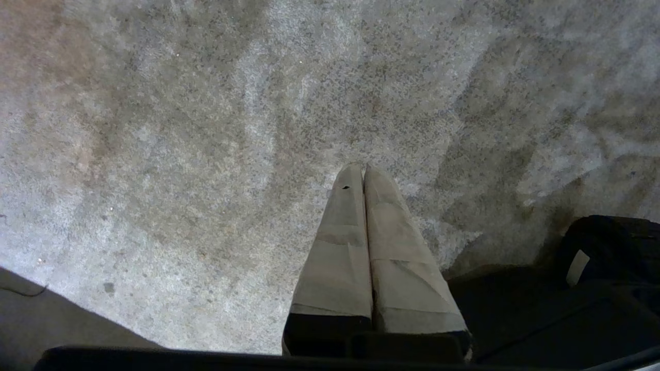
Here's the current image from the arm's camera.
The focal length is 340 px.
measured depth of the point at (x=149, y=140) - 43.9 centimetres.
the point at (x=624, y=237) depth - 36.5 centimetres.
more distant: the point at (x=465, y=56) or the point at (x=104, y=185) - The point at (x=104, y=185).
the point at (x=362, y=63) → the point at (x=149, y=140) length - 29.4 centimetres.
the point at (x=609, y=63) depth from viewpoint - 37.0 centimetres.
range to the point at (x=558, y=183) - 43.1 centimetres.
